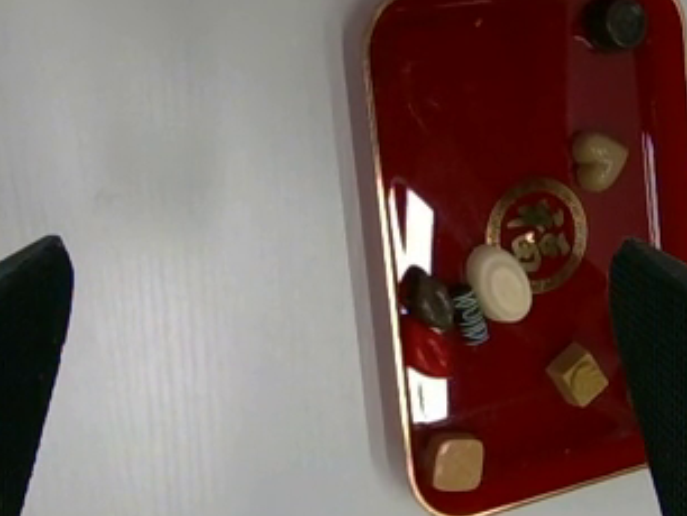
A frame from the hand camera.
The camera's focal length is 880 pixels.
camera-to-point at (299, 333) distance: 39 cm
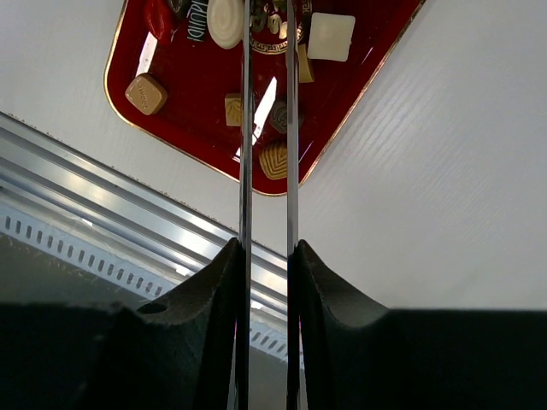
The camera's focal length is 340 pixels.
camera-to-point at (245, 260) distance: 12 cm
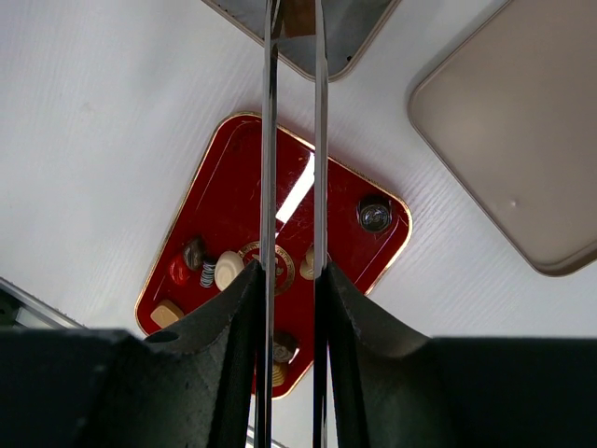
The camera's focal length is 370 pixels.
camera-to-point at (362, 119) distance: 27 cm
